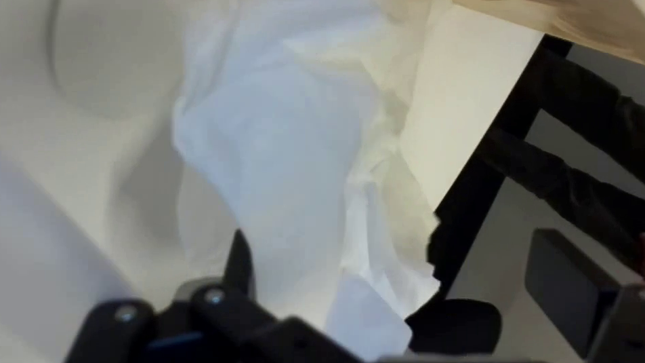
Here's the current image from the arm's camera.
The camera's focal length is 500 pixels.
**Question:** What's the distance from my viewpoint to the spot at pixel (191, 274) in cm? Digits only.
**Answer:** 28.6

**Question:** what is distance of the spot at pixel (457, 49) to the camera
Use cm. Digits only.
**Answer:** 34.2

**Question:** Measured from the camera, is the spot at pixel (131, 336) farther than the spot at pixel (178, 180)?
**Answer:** No

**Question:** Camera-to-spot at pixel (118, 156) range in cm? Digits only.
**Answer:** 22.4

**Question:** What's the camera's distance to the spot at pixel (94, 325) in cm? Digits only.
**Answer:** 10.0

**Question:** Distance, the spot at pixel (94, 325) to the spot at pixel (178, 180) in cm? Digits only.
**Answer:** 15.5

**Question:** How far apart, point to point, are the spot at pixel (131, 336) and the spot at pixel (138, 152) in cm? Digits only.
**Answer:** 14.7

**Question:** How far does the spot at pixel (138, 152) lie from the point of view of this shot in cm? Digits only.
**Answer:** 22.9

